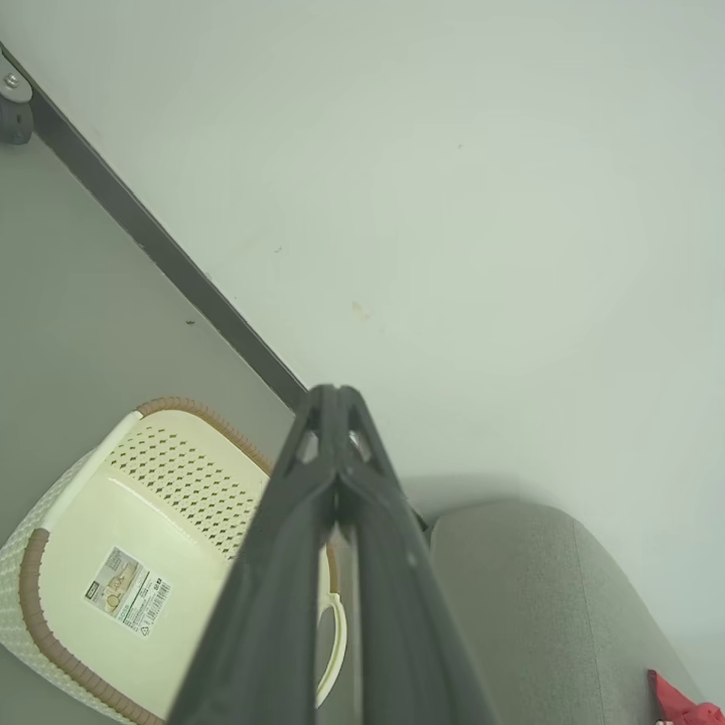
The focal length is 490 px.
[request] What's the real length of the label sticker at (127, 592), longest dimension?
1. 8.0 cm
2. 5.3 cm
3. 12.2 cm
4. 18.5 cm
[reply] 1
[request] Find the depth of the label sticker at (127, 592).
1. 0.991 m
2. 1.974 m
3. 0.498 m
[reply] 3
